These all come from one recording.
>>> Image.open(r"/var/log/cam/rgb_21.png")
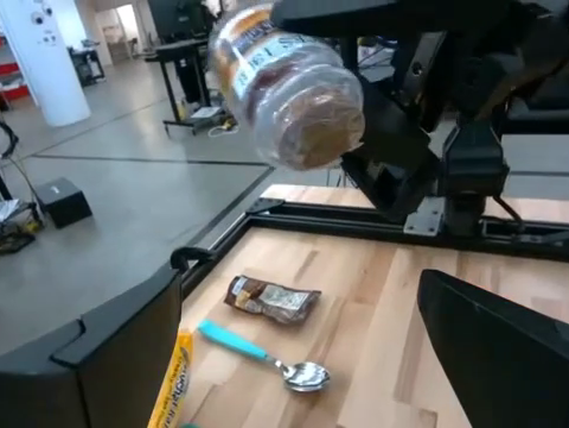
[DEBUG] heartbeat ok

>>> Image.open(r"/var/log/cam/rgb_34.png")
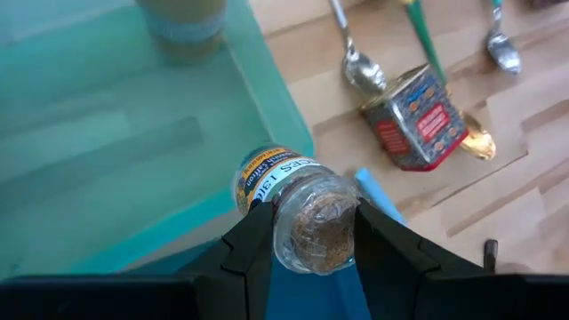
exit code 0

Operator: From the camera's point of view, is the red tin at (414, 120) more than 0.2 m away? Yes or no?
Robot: yes
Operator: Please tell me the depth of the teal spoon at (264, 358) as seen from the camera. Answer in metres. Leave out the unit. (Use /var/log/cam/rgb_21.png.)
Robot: 0.446
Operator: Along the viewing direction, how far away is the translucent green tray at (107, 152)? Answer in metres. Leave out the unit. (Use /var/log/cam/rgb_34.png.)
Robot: 0.227
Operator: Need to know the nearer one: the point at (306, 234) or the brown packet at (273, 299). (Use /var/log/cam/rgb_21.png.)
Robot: brown packet at (273, 299)
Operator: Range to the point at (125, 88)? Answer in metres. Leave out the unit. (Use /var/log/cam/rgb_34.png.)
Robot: 0.230
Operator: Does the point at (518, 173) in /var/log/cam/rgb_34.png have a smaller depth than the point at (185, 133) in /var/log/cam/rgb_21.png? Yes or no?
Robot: yes
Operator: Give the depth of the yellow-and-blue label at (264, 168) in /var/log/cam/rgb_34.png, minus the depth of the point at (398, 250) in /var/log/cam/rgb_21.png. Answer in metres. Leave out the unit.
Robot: -0.491
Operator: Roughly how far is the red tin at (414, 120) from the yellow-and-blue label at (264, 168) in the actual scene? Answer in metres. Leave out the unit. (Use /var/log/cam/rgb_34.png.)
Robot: 0.190
